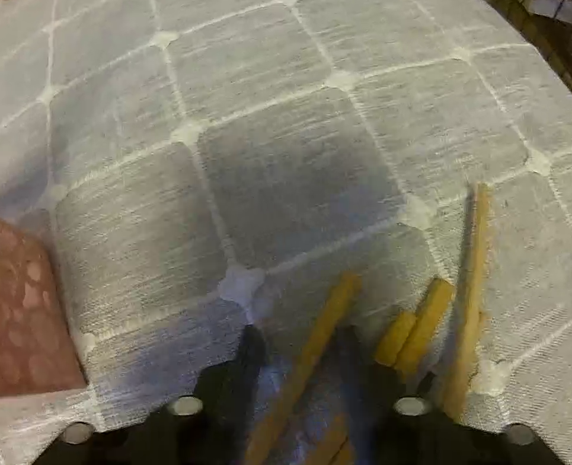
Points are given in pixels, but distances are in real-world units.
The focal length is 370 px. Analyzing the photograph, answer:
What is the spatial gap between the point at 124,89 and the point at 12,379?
14.4 centimetres

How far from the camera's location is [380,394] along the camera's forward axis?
0.08m

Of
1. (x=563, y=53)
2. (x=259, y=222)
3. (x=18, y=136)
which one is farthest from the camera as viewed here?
(x=563, y=53)

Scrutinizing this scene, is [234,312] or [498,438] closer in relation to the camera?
[498,438]

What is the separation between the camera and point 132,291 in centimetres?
13.4

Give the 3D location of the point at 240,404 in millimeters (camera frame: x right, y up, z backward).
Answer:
(-11, -42, -82)

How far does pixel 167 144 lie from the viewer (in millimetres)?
153

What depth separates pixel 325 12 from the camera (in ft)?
0.58

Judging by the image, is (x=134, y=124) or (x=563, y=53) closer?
(x=134, y=124)

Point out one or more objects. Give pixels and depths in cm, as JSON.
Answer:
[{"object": "grey checked tablecloth", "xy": [278, 99], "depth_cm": 15.8}]

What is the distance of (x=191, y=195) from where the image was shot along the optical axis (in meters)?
0.14

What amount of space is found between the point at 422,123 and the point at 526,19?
0.38 metres

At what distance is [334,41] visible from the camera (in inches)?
6.63

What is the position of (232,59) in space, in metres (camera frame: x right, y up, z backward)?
(-0.027, 0.087, -0.167)

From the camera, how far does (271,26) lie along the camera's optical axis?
174 mm

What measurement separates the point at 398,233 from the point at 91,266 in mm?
125

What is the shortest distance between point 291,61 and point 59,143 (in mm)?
124

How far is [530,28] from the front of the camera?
33.5 centimetres
